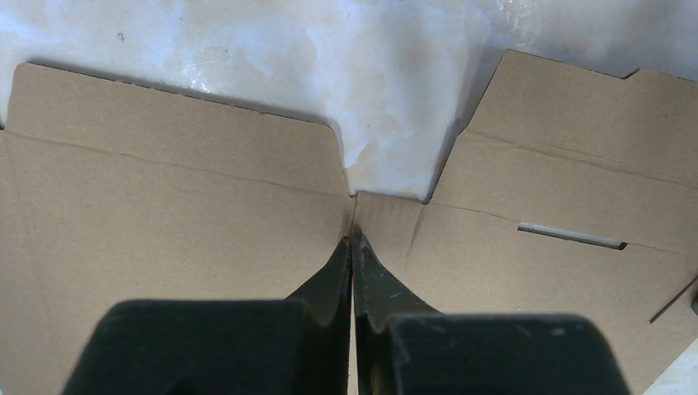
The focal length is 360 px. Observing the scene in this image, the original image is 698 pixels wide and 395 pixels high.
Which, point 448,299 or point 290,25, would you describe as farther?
point 448,299

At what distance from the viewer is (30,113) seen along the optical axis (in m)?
0.13

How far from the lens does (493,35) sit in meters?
0.11

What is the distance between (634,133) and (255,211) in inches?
5.75

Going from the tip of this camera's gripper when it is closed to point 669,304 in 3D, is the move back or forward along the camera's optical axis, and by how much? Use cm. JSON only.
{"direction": "forward", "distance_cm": 1.9}

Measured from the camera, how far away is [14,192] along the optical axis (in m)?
0.14

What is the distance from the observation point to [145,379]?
0.098 feet

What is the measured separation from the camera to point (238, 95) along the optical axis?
12.4 cm

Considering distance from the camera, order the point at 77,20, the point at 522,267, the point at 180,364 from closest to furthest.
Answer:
1. the point at 180,364
2. the point at 77,20
3. the point at 522,267

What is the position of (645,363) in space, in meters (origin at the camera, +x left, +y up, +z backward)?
(-0.157, -0.089, -0.189)

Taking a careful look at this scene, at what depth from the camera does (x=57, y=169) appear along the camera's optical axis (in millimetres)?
138

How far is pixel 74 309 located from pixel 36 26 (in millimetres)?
133

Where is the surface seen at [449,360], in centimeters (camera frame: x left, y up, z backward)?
(-0.8, -1.4, -3.1)

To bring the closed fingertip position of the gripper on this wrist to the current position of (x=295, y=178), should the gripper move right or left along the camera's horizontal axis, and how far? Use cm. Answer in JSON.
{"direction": "left", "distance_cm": 2.3}

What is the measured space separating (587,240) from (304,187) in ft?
0.40

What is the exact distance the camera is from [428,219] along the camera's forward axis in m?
0.15

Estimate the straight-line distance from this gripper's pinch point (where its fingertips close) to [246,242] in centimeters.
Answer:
4.7

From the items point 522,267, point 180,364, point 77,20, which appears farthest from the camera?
point 522,267

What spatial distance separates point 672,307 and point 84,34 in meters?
0.27

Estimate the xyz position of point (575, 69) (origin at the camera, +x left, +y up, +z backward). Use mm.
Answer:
(-73, 42, -117)

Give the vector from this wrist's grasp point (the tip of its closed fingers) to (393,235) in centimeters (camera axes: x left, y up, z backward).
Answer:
(-1.7, 0.3, -0.2)

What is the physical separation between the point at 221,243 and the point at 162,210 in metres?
0.03

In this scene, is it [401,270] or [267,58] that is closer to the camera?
[267,58]

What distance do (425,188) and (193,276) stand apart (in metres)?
0.11

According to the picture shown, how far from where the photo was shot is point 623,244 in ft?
0.50

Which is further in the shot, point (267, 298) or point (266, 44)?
point (267, 298)

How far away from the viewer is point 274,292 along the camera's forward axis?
6.62 inches
